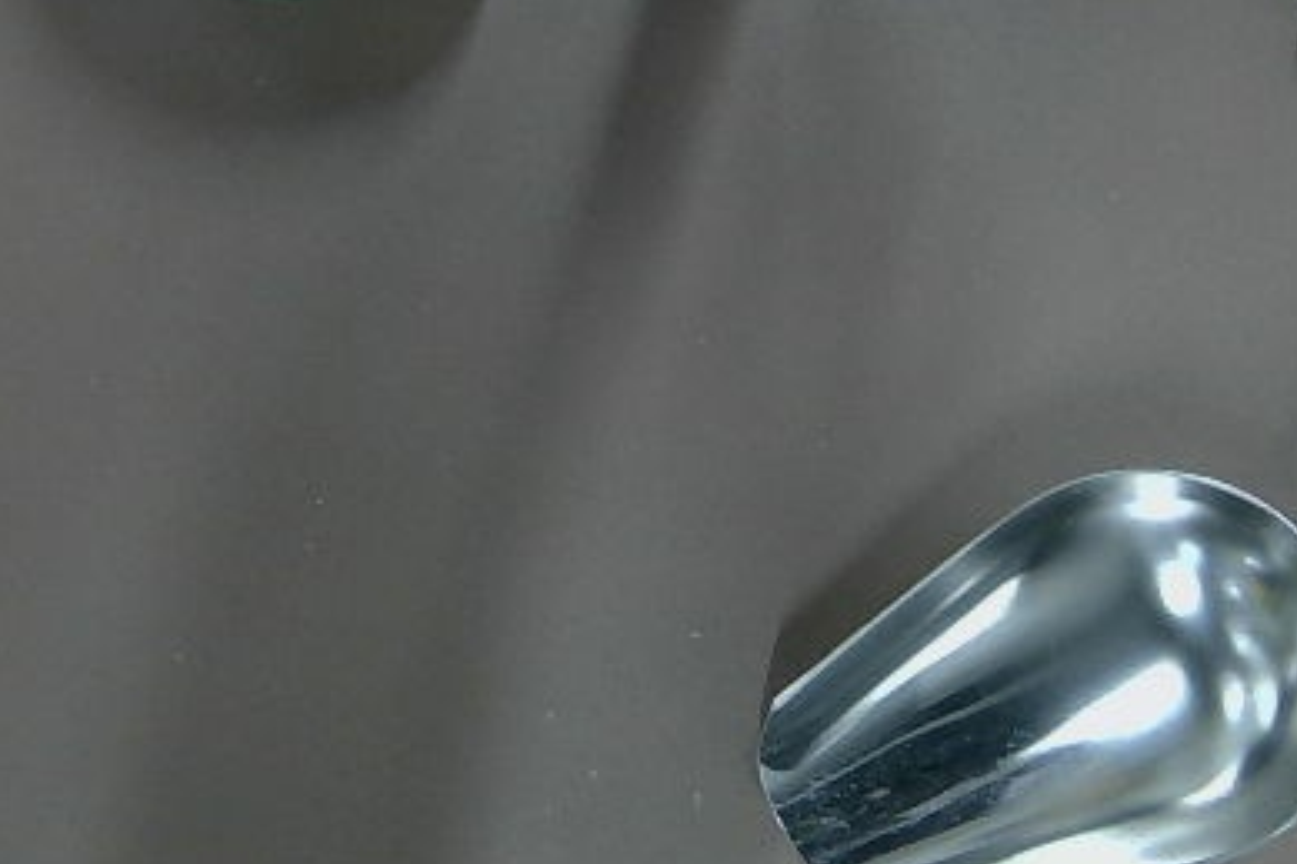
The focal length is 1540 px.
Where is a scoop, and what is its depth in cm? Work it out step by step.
Pixel: (1115, 692)
Edges: (1194, 478), (1292, 821)
Size in the image = sqrt((1292 - 1194)^2 + (821 - 478)^2) = 357 px
Real size: about 8.5 cm
Distance from the camera = focal length * real size / size in the image = 1540 * 8.5 / 357 = 36.7 cm
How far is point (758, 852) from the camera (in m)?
0.40
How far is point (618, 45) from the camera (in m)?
0.42
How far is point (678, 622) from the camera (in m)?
0.41
